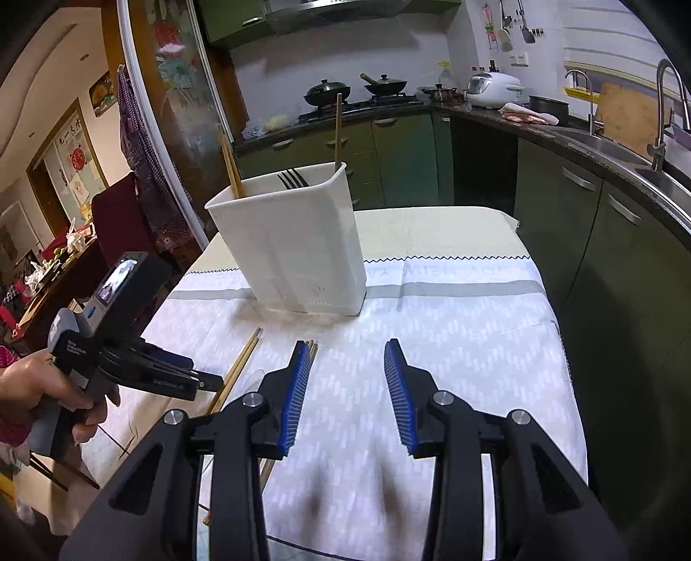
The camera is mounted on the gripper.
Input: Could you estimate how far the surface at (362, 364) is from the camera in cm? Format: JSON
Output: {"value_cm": 25.1}
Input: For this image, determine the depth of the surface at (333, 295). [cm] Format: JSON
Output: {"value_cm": 28.1}
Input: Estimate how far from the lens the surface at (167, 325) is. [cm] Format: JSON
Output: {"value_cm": 36.7}
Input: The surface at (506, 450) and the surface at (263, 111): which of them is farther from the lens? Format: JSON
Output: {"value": "surface at (263, 111)"}
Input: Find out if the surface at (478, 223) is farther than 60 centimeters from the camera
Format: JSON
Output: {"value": false}
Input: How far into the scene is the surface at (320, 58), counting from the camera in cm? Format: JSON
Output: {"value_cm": 149.2}
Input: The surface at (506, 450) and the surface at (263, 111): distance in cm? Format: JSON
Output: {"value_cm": 235.5}
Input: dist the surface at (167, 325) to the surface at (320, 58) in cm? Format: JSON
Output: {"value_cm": 215.6}
